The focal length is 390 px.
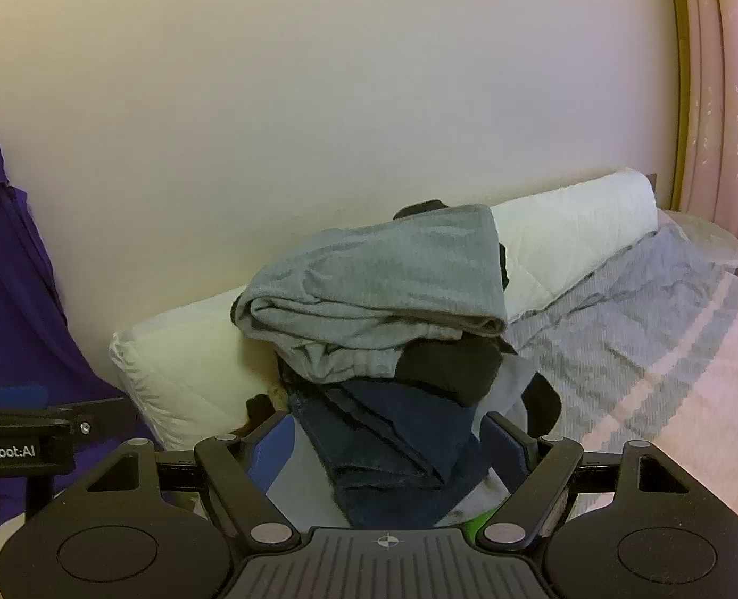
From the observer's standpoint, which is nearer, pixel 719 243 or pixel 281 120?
pixel 281 120

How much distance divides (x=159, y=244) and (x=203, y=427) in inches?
12.24

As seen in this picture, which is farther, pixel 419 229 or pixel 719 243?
pixel 719 243

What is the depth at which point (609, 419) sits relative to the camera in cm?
57.7

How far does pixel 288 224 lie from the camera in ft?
2.165

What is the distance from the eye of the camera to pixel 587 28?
0.692m

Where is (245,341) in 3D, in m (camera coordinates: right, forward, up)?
(-0.194, 0.598, -0.064)

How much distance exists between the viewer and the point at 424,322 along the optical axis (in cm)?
50.4

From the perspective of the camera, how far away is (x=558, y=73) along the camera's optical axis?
0.718 metres

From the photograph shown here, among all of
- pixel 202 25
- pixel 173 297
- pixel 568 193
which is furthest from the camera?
pixel 568 193

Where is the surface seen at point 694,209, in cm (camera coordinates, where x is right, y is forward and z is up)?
(127.2, 113.9, 38.5)

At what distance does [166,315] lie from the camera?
609 mm

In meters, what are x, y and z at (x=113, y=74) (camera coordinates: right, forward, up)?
(-0.388, 0.432, 0.347)

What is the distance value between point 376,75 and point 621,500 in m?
0.694

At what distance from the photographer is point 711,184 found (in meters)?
1.056

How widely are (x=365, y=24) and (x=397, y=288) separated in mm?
461

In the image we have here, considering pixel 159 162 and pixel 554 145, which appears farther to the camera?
pixel 554 145

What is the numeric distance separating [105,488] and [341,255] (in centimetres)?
48.6

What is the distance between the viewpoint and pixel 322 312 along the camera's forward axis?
1.627 feet

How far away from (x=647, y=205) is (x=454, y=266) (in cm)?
86.5

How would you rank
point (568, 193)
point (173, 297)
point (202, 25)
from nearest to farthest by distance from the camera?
point (202, 25), point (173, 297), point (568, 193)

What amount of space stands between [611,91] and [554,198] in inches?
15.43

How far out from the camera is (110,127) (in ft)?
1.534
